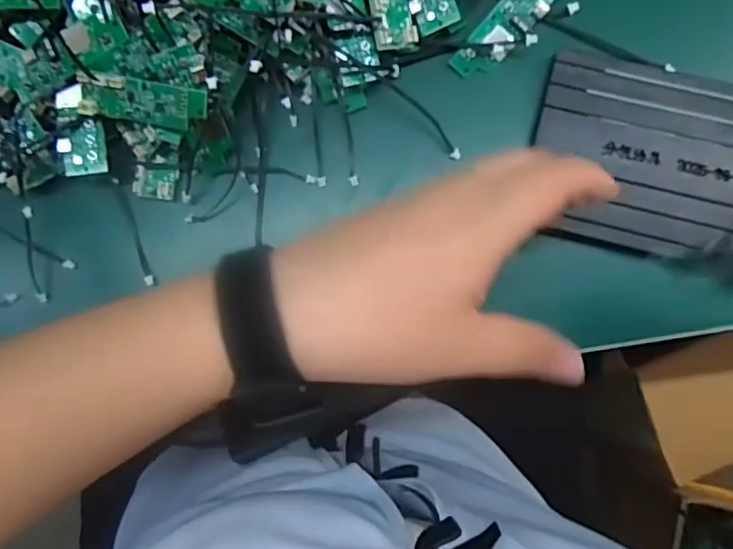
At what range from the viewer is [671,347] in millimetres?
673

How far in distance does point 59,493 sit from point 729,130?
1.242 feet

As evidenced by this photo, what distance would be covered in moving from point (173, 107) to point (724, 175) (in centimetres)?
29.4

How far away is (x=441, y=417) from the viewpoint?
0.432 m

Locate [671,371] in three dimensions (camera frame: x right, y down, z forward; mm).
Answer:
(336, 107, 679)

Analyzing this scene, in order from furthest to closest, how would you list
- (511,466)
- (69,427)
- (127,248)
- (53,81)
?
1. (511,466)
2. (127,248)
3. (53,81)
4. (69,427)

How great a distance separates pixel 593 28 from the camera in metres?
0.421

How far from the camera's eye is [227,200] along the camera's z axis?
1.109ft

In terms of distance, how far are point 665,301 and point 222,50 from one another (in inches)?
11.23

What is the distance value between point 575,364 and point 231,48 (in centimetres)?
23.7

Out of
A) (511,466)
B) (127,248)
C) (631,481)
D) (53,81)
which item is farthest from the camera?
(631,481)

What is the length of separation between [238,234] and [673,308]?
25.2 cm

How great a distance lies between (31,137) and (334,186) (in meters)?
0.177

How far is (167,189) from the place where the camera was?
33.5 centimetres

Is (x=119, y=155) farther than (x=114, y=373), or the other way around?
(x=119, y=155)

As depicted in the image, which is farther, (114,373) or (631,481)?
(631,481)

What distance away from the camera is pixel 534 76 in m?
0.336

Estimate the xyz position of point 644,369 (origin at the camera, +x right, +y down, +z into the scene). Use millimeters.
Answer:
(312, 107, 691)

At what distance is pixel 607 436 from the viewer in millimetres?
684

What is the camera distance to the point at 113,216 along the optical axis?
1.110 ft

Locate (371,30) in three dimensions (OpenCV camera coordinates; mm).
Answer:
(2, -134, 320)

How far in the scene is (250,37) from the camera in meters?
0.312

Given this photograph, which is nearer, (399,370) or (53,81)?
(399,370)
